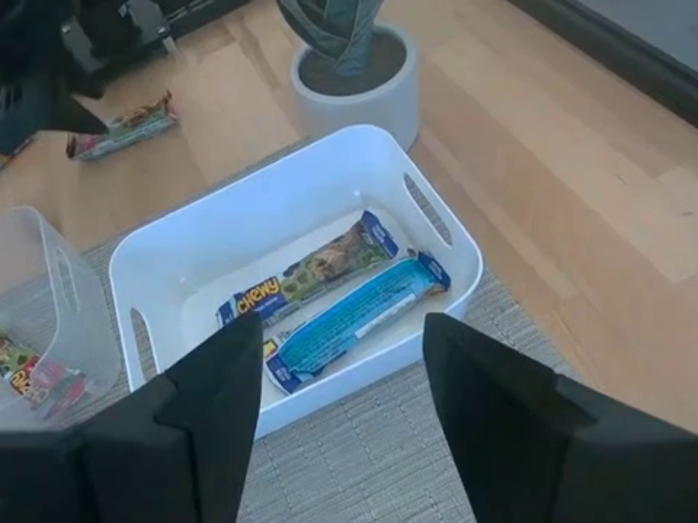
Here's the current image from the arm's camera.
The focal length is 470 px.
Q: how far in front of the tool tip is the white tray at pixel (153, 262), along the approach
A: 203 millimetres
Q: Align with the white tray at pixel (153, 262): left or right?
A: Left
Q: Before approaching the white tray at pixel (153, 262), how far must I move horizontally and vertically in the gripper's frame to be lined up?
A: Left 114 millimetres / down 58 millimetres
